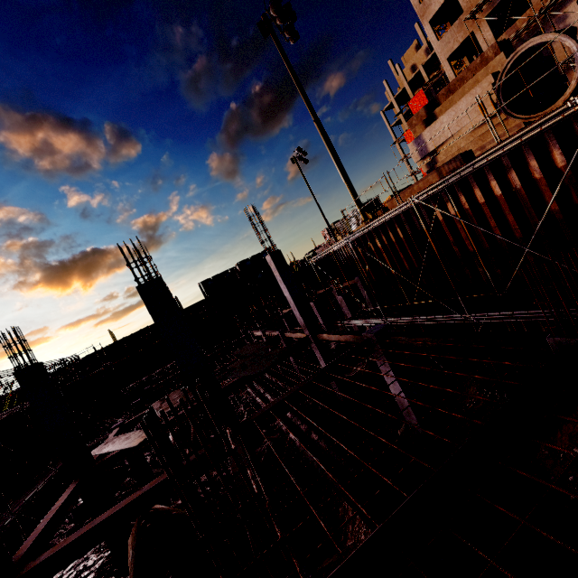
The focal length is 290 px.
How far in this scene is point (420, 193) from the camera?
827cm

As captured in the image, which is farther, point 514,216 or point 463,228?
point 463,228

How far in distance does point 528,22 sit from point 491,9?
14.9ft

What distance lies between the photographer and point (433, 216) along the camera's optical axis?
395 inches

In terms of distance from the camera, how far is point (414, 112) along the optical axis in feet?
186

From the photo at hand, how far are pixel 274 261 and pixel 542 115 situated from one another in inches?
378

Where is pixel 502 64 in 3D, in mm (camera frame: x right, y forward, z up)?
(7362, 9961, 7735)

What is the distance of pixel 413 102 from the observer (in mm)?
55969

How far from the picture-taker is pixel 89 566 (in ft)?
35.6

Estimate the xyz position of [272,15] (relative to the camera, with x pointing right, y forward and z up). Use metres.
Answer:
(-0.79, 13.75, 13.00)

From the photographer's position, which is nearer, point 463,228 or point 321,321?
point 463,228

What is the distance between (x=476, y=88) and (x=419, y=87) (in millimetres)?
63685

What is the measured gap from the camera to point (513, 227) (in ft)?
26.7

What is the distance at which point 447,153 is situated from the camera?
12180 millimetres

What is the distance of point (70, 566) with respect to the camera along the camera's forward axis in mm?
11461

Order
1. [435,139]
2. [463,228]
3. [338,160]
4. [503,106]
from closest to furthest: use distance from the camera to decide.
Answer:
[503,106] < [463,228] < [435,139] < [338,160]

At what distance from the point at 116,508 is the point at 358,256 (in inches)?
517

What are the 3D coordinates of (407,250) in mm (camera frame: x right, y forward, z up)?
(4960, 12070, 1603)

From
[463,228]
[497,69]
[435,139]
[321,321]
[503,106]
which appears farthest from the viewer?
[321,321]

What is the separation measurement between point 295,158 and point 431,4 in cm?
1865

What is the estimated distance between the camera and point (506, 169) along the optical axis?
773cm

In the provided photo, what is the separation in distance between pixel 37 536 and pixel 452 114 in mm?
18235
